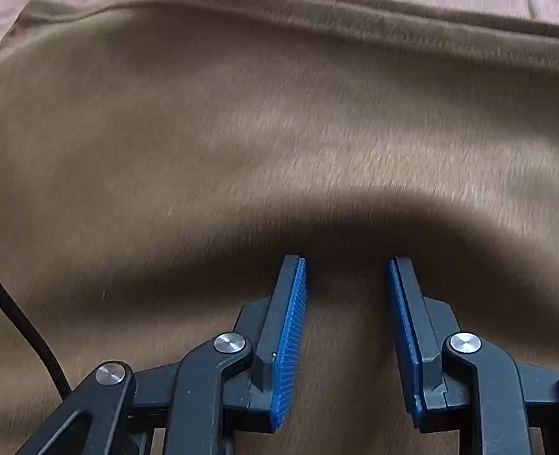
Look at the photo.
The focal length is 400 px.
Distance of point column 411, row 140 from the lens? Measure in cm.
13.9
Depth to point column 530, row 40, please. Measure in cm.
13.5
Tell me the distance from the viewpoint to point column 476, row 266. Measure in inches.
4.9
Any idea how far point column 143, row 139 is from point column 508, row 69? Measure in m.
0.157
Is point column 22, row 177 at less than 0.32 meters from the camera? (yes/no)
Yes
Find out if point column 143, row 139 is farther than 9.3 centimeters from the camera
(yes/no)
Yes
